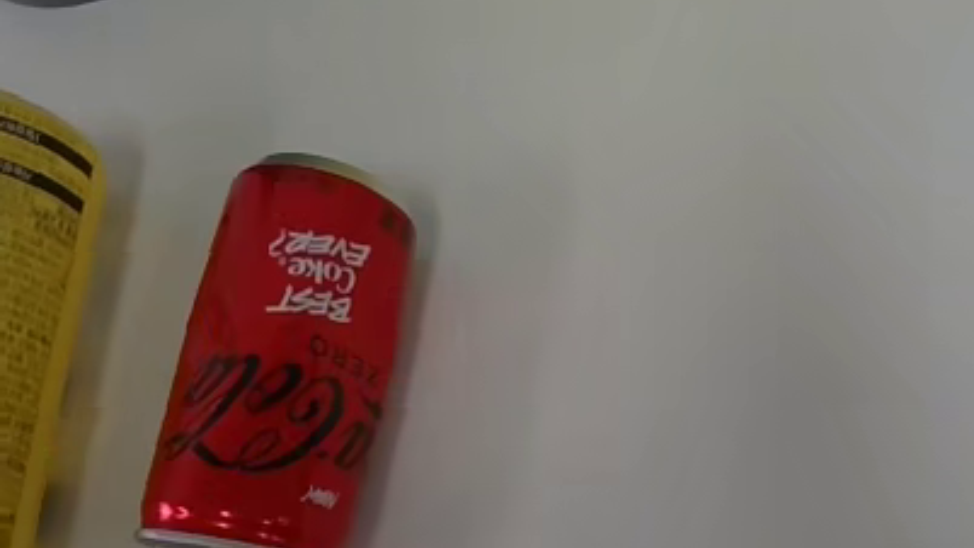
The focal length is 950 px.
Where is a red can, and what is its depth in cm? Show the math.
Position in the image: (277, 398)
Endpoints: (185, 341), (385, 392)
Span in the image = sqrt((385 - 185)^2 + (392 - 341)^2) = 206 px
True span: about 5.2 cm
Distance = focal length * true span / span in the image = 950 * 5.2 / 206 = 24.0 cm
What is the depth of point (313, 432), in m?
0.234
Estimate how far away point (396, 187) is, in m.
0.300
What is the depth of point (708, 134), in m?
0.278
